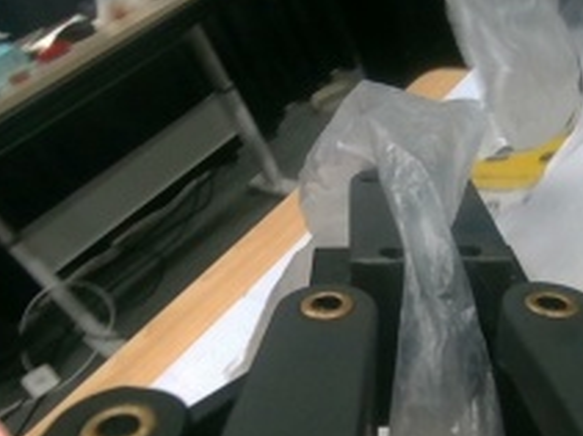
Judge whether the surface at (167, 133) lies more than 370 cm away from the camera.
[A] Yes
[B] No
B
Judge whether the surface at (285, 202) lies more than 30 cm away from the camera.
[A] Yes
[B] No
A
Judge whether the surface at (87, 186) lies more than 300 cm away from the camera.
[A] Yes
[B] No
B
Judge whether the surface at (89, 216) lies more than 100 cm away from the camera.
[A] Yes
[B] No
A
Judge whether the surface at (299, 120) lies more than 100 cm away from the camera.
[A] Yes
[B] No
A
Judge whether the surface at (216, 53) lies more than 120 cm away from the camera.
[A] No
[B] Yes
B
